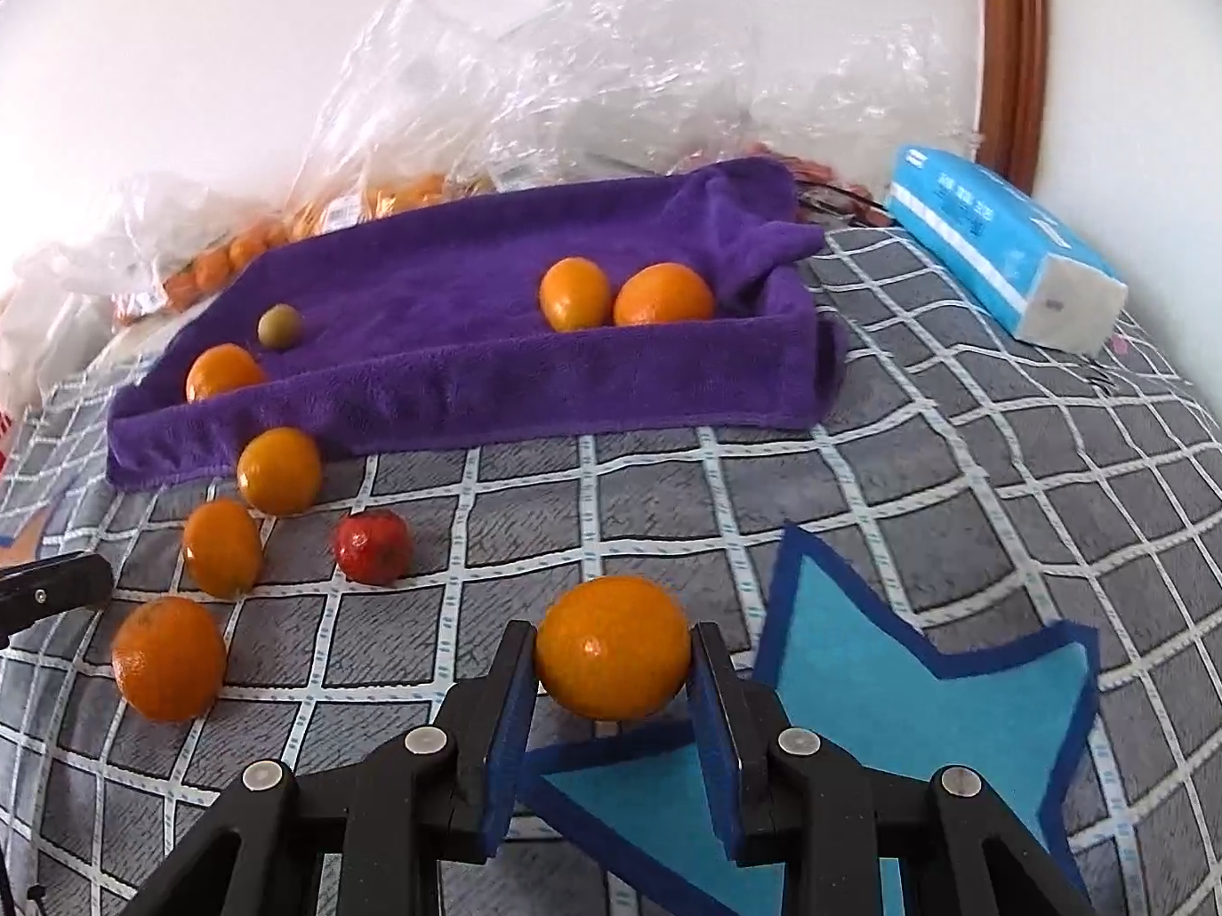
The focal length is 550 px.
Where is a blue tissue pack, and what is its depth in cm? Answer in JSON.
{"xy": [1025, 264], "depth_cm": 19.4}
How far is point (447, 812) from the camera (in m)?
0.065
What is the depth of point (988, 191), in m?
0.217
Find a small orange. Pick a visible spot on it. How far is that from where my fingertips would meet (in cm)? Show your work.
Where the fingertips would meet: at (617, 649), depth: about 12.9 cm
Small orange: at (614, 641), depth: about 9.8 cm
Ahead = object depth - fingertip depth = 9.8 - 12.9 = -3.1 cm
Right of the fingertips: about -0.1 cm
Down from the fingertips: about -1.0 cm
Distance = sqrt(ahead^2 + right^2 + down^2) = sqrt((-3.1)^2 + (-0.1)^2 + (-1.0)^2) = 3.3 cm
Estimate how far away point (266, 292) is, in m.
0.302
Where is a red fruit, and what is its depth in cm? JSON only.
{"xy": [372, 545], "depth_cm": 15.2}
